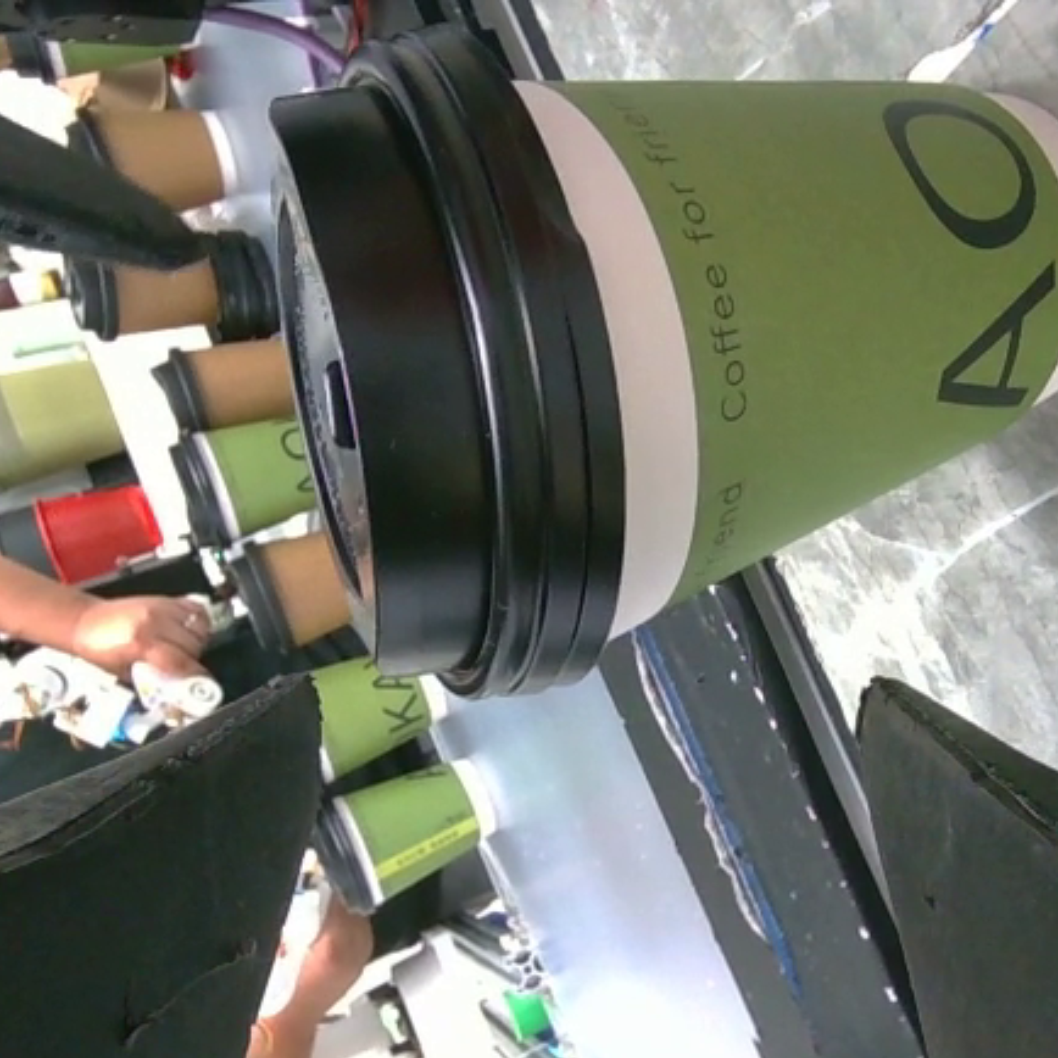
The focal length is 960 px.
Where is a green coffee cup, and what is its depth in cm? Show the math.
Position in the image: (247, 481)
Opposite edges: (231, 428), (260, 531)
Size in the image = sqrt((260 - 231)^2 + (531 - 428)^2) = 107 px
Actual size ≈ 7.7 cm
Distance = focal length * actual size / size in the image = 960 * 7.7 / 107 = 69.1 cm
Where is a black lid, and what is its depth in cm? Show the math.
Position in the image: (176, 376)
Opposite edges: (167, 360), (201, 427)
Size in the image = sqrt((201 - 167)^2 + (427 - 360)^2) = 75 px
Actual size ≈ 5.7 cm
Distance = focal length * actual size / size in the image = 960 * 5.7 / 75 = 73.0 cm
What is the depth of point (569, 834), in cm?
55.8
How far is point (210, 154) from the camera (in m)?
0.721
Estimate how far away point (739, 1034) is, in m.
0.425
